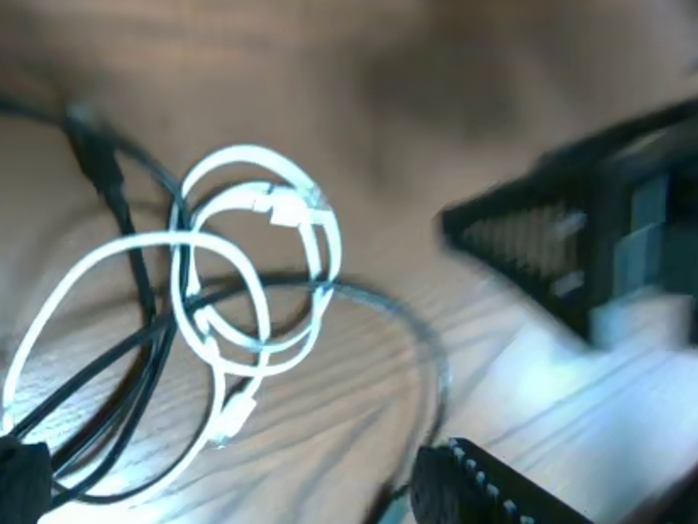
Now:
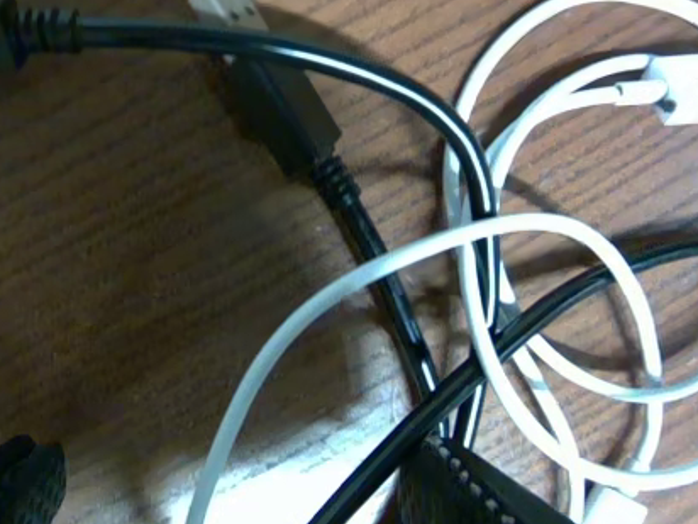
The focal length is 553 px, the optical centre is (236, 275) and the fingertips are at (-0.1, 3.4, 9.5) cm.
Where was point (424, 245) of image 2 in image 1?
[156, 235]
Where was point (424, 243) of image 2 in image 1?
[156, 235]
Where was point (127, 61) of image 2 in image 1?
[32, 127]
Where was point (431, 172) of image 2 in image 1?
[165, 214]
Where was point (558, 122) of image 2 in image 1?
[226, 212]
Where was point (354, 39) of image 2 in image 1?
[139, 142]
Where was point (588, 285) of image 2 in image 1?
[238, 291]
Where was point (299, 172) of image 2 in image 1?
[102, 192]
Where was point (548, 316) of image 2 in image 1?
[211, 294]
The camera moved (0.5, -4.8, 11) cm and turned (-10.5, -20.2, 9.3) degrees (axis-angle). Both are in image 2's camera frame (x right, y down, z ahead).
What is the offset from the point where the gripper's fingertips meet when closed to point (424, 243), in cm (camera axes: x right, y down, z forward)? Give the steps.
Same point in image 1: (156, 235)
Lens distortion: small
Corrected for the turn = (156, 235) rotated by (10.5, 20.2, -9.3) degrees = (339, 127)
Shift in y = 127 − 243 = -116 px
Pixels from centre = 127 − 275 = -148 px
Depth = (focal length × move down − pixels from centre × move ahead) / shift = (553 × (-4.8) − (-148) × 11) / (-116) = (-2654.4 − (-1628)) / (-116) = -1026.4 / (-116) = 8.8 cm
Right of the camera = (x − centre x) × depth / focal length = (424 − 236) × 8.8 / 553 = 3.0 cm
Down from the camera = (y − centre y) × depth / focal length = (243 − 275) × 8.8 / 553 = -0.5 cm
From the fingertips = (right, down, depth) − fingertips = (3.0, -0.5, 8.8) − (-0.1, 3.4, 9.5) = (3.1, -3.9, -0.7) cm
Between the fingers? no
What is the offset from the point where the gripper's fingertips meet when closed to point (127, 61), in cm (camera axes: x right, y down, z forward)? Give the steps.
Same point in image 1: (32, 127)
Lens distortion: small
Corrected for the turn = (32, 127) rotated by (10.5, 20.2, -9.3) degrees = (201, 46)
Shift in x = 201 − 127 = 74 px
Pixels from centre = 201 − 236 = -35 px
Depth = (focal length × move right − pixels from centre × move ahead) / shift = (553 × 0.5 − (-35) × 11) / 74 = (276.5 − (-385)) / 74 = 661.5 / 74 = 8.9 cm
Right of the camera = (x − centre x) × depth / focal length = (127 − 236) × 8.9 / 553 = -1.8 cm
Down from the camera = (y − centre y) × depth / focal length = (61 − 275) × 8.9 / 553 = -3.4 cm
From the fingertips = (right, down, depth) − fingertips = (-1.8, -3.4, 8.9) − (-0.1, 3.4, 9.5) = (-1.7, -6.8, -0.6) cm
Between the fingers? no
